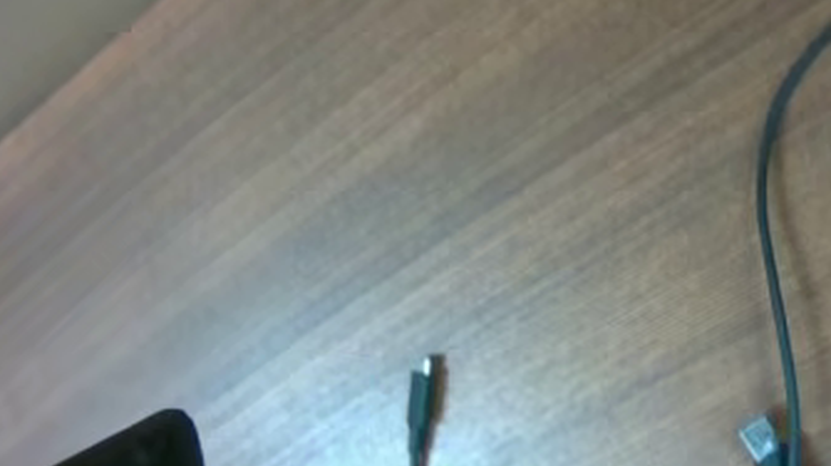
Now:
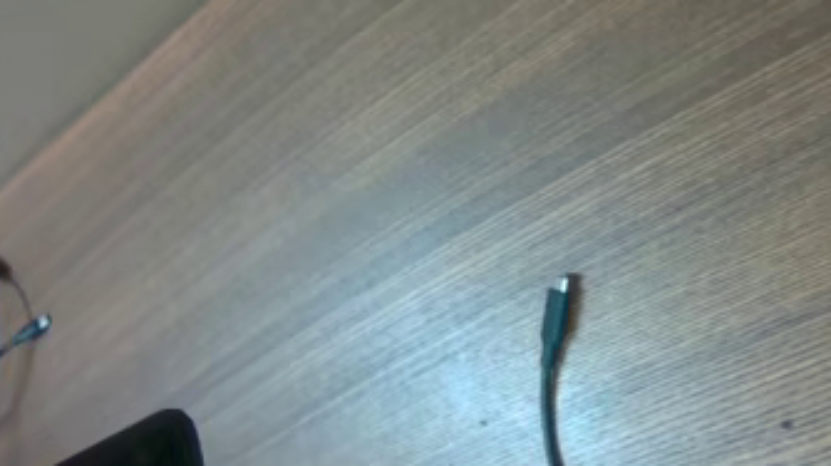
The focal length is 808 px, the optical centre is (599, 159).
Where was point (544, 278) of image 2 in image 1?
[407, 362]
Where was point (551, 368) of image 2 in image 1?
[420, 454]
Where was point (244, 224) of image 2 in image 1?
[91, 334]
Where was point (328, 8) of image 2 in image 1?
[174, 104]
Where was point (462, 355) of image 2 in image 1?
[329, 450]
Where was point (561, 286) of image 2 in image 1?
[424, 368]
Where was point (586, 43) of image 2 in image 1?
[435, 125]
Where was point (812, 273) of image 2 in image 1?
[663, 333]
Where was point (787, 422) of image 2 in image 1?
out of view
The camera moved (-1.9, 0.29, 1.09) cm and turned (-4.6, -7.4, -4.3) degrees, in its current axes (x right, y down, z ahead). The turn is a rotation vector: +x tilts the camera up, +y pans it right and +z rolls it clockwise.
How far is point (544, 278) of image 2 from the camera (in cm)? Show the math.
In image 1: (407, 362)
Lens distortion: small
Corrected for the turn = (407, 362) rotated by (4.6, 7.4, 4.3) degrees = (505, 280)
Disparity in x = 505 - 544 = -39 px
Pixels from centre = 505 - 599 = -94 px
Depth = (focal length * move right - pixels from centre * move ahead) / disparity = (808 * (-1.9) - (-94) * 1.09) / (-39) = (-1535.2 - (-102.46)) / (-39) = -1432.74 / (-39) = 36.7 cm
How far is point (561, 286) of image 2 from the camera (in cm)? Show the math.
In image 1: (424, 368)
Lens distortion: small
Corrected for the turn = (424, 368) rotated by (4.6, 7.4, 4.3) degrees = (521, 287)
Disparity in x = 521 - 561 = -40 px
Pixels from centre = 521 - 599 = -78 px
Depth = (focal length * move right - pixels from centre * move ahead) / disparity = (808 * (-1.9) - (-78) * 1.09) / (-40) = (-1535.2 - (-85.02)) / (-40) = -1450.18 / (-40) = 36.3 cm
